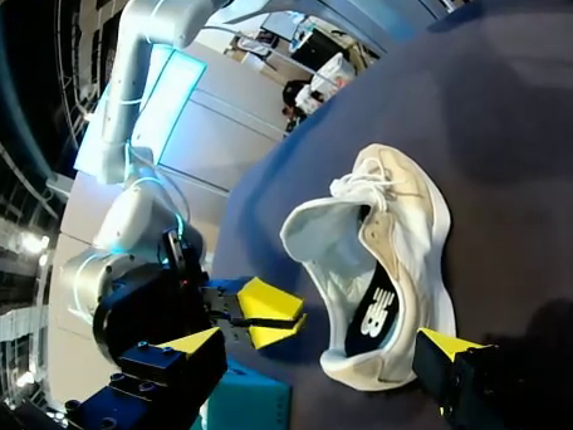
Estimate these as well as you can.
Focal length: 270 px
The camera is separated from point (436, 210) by 23.7 centimeters.
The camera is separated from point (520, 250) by 16.6 centimeters.
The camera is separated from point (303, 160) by 61.9 centimeters.
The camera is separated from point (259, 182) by 84.6 centimeters.
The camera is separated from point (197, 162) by 228.0 centimeters.
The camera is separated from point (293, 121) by 277.8 centimeters.
